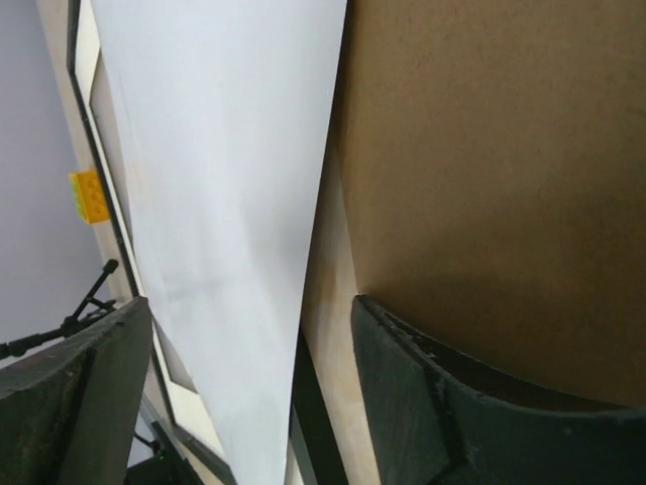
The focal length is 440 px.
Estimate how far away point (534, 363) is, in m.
0.099
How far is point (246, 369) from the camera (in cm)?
25.3
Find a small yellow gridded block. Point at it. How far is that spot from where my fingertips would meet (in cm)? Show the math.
Where the fingertips would meet: at (252, 306), depth ≈ 14.9 cm
Small yellow gridded block: at (92, 207), depth ≈ 53.8 cm
Ahead = object depth - fingertip depth = 53.8 - 14.9 = 38.9 cm
Right of the fingertips ≈ -20.8 cm
Down from the fingertips ≈ -6.7 cm
Distance = sqrt(ahead^2 + right^2 + down^2) = sqrt(38.9^2 + (-20.8)^2 + (-6.7)^2) = 44.6 cm
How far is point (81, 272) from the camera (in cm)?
81.1
